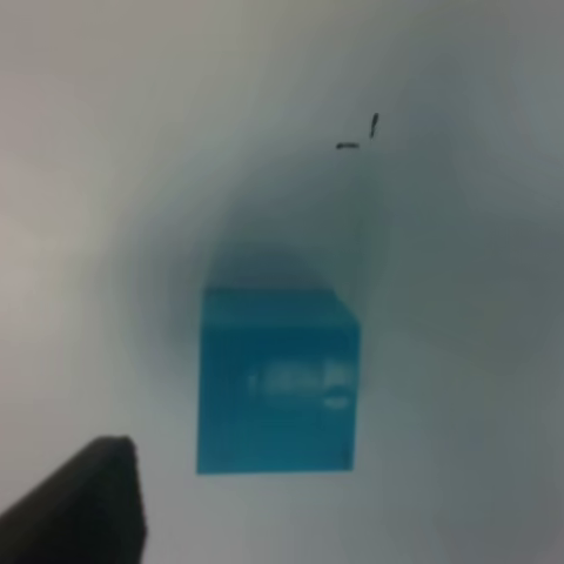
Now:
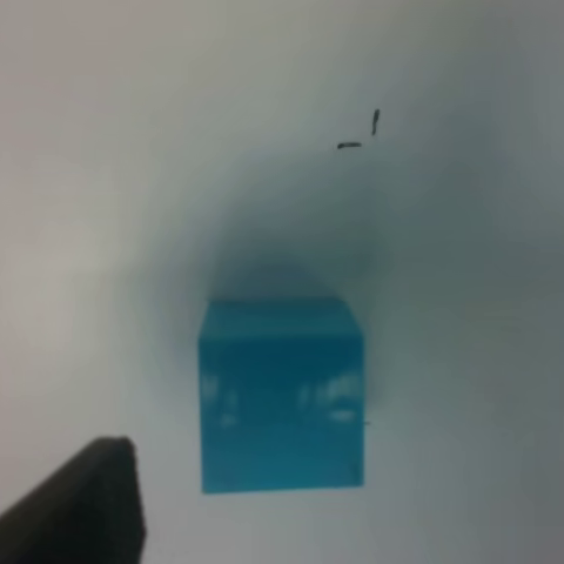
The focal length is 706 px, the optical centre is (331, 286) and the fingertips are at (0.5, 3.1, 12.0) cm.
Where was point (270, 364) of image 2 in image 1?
[268, 353]
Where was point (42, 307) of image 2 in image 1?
[41, 291]
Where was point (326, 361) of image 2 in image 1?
[322, 351]
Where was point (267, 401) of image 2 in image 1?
[263, 388]
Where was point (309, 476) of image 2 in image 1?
[302, 460]
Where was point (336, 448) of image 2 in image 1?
[329, 434]
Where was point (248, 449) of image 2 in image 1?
[243, 433]
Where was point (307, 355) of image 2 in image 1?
[304, 345]
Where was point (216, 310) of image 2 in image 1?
[214, 299]
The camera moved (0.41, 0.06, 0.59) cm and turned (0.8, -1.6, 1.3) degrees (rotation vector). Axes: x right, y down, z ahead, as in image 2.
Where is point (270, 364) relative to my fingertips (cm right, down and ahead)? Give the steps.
Same point in image 1: (268, 353)
Lens distortion: small
With the camera's turn undone = (268, 353) rotated by (-0.8, 1.6, -1.3) degrees = (289, 364)
Disparity in x = 289 - 270 = 19 px
Pixels from centre = 289 - 331 = -42 px
Depth = (focal length · move right - pixels from centre · move ahead) / disparity = (706 · 0.41 - (-42) · 0.59) / 19 = (289.46 - (-24.78)) / 19 = 314.24 / 19 = 16.5 cm
Right of the camera = (x - centre x) · depth / focal length = (270 - 331) · 16.5 / 706 = -1.4 cm
Down from the camera = (y - centre y) · depth / focal length = (364 - 286) · 16.5 / 706 = 1.8 cm
Offset = (right, down, depth) - fingertips = (-1.4, 1.8, 16.5) - (0.5, 3.1, 12.0) = (-1.9, -1.3, 4.5) cm
Would the fingertips close on that exact spot? no
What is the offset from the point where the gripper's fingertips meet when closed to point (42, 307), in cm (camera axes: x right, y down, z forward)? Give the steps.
Same point in image 1: (41, 291)
Lens distortion: small
With the camera's turn undone = (41, 291) rotated by (-0.8, 1.6, -1.3) degrees = (64, 307)
Disparity in x = 64 - 42 = 22 px
Pixels from centre = 64 - 331 = -267 px
Depth = (focal length · move right - pixels from centre · move ahead) / disparity = (706 · 0.41 - (-267) · 0.59) / 22 = (289.46 - (-157.53)) / 22 = 446.99 / 22 = 20.3 cm
Right of the camera = (x - centre x) · depth / focal length = (42 - 331) · 20.3 / 706 = -8.3 cm
Down from the camera = (y - centre y) · depth / focal length = (307 - 286) · 20.3 / 706 = 0.6 cm
Offset = (right, down, depth) - fingertips = (-8.3, 0.6, 20.3) - (0.5, 3.1, 12.0) = (-8.8, -2.5, 8.3) cm
Would the fingertips close on that exact spot? no
